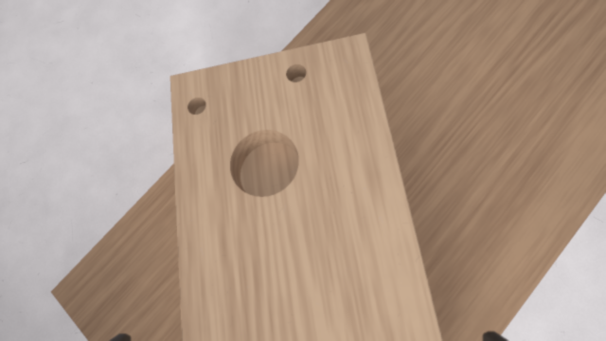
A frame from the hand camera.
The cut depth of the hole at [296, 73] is 1.3 cm.
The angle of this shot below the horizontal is 71 deg.
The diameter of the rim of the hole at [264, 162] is 3.6 cm.
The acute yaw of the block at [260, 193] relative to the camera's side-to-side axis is 81 deg.
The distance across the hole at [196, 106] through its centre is 1.1 cm.
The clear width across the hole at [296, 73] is 1.1 cm.
